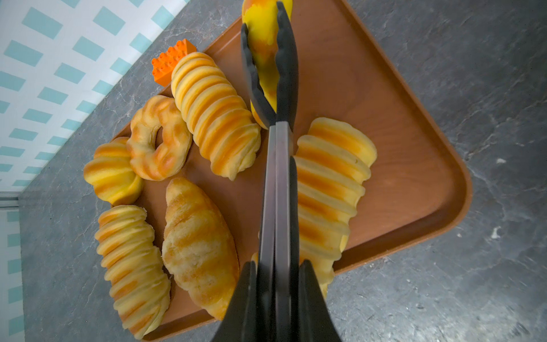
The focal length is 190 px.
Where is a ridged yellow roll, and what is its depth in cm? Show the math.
Location: (217, 116)
Edges: (189, 130), (241, 98)
Apparent size = sqrt((241 - 189)^2 + (130 - 98)^2) = 61 px
Actual size: about 6.4 cm
Distance = focal length * actual size / apparent size = 190 * 6.4 / 61 = 19.9 cm
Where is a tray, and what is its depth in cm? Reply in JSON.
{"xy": [414, 202], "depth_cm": 14.9}
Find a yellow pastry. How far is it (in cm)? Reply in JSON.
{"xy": [198, 248], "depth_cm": 17.3}
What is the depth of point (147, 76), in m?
0.305
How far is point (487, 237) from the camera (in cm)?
13.3
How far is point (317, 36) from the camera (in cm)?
19.4
